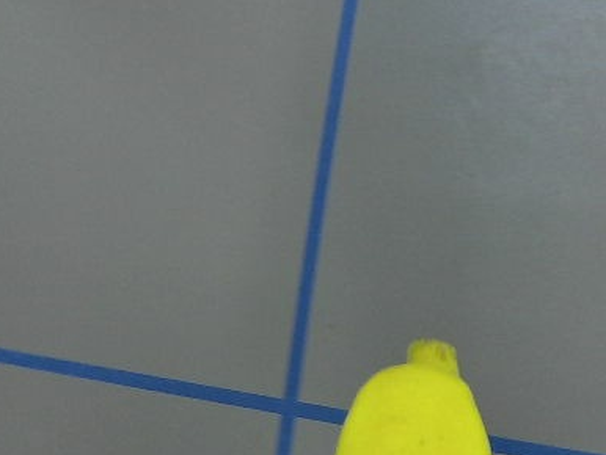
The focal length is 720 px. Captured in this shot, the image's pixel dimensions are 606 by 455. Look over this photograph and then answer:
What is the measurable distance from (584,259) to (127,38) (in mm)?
363

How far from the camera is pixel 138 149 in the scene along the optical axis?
20.99 inches

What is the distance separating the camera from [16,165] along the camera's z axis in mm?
553

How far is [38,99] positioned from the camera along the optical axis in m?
0.56

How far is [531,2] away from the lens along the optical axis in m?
0.49

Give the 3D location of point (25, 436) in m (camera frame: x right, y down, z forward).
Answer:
(-0.195, 0.148, 0.517)

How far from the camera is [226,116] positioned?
1.712 ft

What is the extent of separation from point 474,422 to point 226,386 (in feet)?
1.12

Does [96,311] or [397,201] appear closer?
[397,201]

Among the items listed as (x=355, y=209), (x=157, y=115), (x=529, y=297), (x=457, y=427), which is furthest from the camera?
(x=157, y=115)

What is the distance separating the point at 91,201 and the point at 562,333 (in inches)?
13.35

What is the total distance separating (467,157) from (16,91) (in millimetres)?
344

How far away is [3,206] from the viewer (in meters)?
0.55

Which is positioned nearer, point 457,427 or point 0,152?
point 457,427

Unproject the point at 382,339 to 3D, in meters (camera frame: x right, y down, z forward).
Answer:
(0.052, 0.074, 0.472)

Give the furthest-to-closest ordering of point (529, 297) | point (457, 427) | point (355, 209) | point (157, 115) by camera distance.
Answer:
point (157, 115)
point (355, 209)
point (529, 297)
point (457, 427)

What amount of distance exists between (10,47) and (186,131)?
0.16 m

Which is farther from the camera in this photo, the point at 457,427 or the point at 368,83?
the point at 368,83

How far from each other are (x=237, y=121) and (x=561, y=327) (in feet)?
0.85

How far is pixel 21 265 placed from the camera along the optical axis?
1.769 feet

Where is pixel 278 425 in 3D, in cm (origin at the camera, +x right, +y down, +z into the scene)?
(-1.6, 13.1, 47.9)

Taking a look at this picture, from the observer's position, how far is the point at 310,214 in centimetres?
49.7

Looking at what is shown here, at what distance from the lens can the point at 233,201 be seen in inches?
20.10
